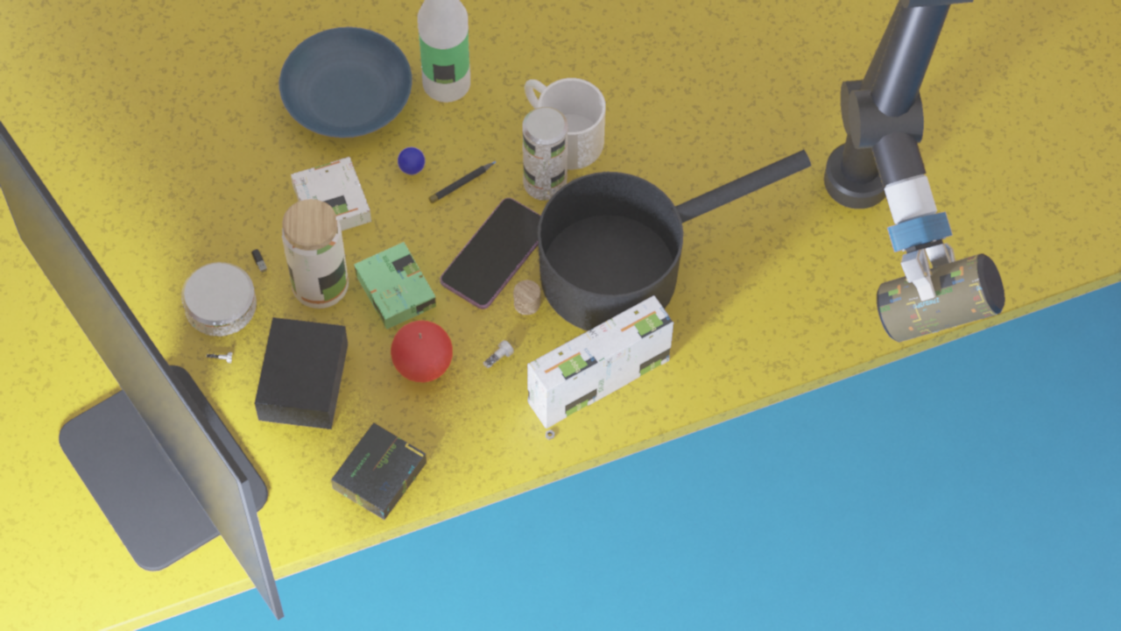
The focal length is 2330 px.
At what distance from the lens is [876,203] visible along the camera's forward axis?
9.323 ft

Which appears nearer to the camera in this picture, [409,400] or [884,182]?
[884,182]

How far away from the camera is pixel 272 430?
2698 mm

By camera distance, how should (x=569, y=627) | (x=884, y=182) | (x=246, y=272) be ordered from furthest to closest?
(x=569, y=627), (x=246, y=272), (x=884, y=182)

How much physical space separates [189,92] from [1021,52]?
41.39 inches

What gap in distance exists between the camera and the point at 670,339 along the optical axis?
2.697 metres

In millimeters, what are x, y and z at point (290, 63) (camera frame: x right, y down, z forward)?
(-337, -314, 2908)

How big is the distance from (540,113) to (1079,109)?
0.693 metres

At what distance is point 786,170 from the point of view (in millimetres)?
2735

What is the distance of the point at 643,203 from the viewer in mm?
2792

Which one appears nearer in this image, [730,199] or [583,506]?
[730,199]

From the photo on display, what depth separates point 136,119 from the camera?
290.0 centimetres

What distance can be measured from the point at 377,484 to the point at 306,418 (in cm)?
11.9

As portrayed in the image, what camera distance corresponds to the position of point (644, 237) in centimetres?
282.1

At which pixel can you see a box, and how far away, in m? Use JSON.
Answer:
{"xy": [378, 471], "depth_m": 2.645}

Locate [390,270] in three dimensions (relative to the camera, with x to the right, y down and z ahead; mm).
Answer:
(-202, -54, 2770)

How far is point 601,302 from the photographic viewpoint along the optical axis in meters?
2.691

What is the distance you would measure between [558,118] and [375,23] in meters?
0.354
